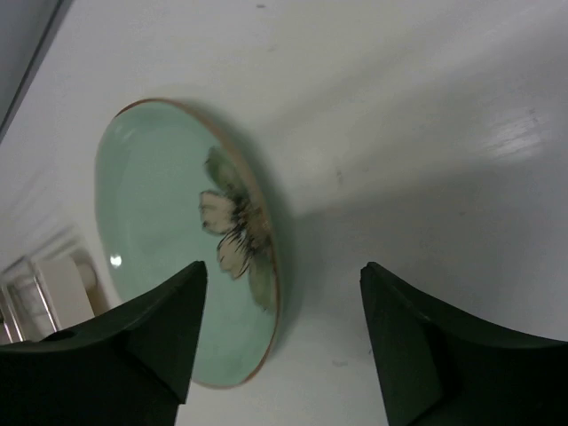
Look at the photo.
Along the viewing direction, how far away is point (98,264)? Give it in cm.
Somewhere near 35.8 centimetres.
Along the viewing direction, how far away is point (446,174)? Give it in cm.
Somewhere near 13.6 centimetres.
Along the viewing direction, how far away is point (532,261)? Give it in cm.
Somewhere near 12.4 centimetres.
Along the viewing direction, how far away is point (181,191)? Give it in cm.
Somewhere near 23.2 centimetres.
